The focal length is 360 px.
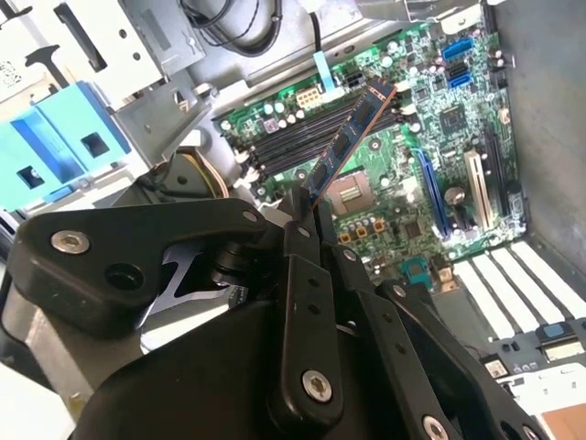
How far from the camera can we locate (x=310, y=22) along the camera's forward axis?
29.9cm

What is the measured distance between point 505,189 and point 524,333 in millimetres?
135

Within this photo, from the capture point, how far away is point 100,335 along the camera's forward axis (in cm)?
6.6

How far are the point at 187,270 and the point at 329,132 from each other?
0.254 m

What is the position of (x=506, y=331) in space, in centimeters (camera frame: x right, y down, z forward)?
(18.7, 9.8, 31.3)

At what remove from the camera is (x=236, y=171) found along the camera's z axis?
1.181ft

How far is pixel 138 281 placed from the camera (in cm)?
7.0

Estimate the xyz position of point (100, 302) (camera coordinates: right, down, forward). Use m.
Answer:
(-0.034, 0.015, 0.063)

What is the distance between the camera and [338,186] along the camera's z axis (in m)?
0.357

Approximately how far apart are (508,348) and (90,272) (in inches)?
13.18

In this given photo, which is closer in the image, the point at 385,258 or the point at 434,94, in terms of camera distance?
the point at 434,94

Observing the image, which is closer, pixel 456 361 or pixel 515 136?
pixel 456 361

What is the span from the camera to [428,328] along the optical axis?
0.329ft

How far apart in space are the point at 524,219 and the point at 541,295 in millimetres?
85

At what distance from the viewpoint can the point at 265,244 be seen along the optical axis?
110 mm

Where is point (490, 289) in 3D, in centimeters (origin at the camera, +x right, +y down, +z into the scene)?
(19.5, 6.9, 35.5)

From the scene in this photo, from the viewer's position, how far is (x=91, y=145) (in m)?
0.184

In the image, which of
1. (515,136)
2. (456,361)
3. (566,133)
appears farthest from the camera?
(515,136)

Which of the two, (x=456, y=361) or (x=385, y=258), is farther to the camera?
(x=385, y=258)

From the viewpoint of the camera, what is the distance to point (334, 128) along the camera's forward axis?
324mm

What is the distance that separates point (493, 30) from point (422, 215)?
0.173 meters

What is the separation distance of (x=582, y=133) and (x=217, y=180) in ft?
0.965

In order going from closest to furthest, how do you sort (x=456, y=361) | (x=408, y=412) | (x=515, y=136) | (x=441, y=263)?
(x=408, y=412) < (x=456, y=361) < (x=515, y=136) < (x=441, y=263)
